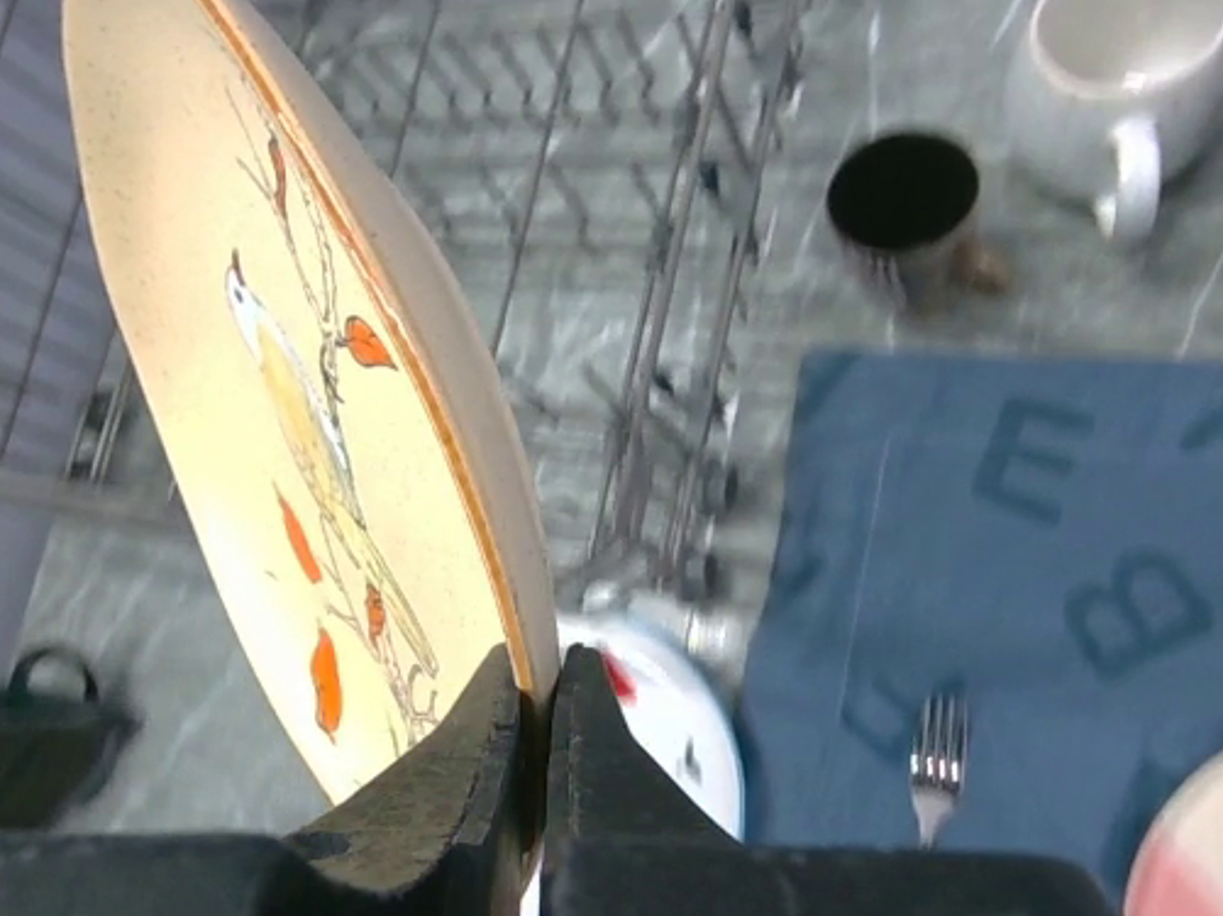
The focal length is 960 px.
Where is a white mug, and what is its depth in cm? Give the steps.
Location: (1121, 35)
Edge pixels: (1026, 34), (1214, 128)
Size in pixels = √((1214 − 1026)² + (128 − 34)²) = 210 px
Actual size ≈ 9.4 cm
Distance from the camera = focal length × actual size ÷ size in pixels = 960 × 9.4 ÷ 210 = 43.0 cm
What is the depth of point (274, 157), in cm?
16.6
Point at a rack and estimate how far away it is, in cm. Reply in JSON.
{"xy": [577, 125], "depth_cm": 61.7}
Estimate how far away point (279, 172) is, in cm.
16.8
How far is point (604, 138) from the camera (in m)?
0.607
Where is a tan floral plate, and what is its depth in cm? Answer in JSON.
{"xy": [311, 362], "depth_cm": 19.5}
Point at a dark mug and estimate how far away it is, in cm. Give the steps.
Location: (904, 194)
Edge pixels: (886, 136), (936, 307)
Size in pixels = √((936 − 886)² + (307 − 136)²) = 178 px
Actual size ≈ 8.5 cm
Distance from the camera = focal length × actual size ÷ size in pixels = 960 × 8.5 ÷ 178 = 45.8 cm
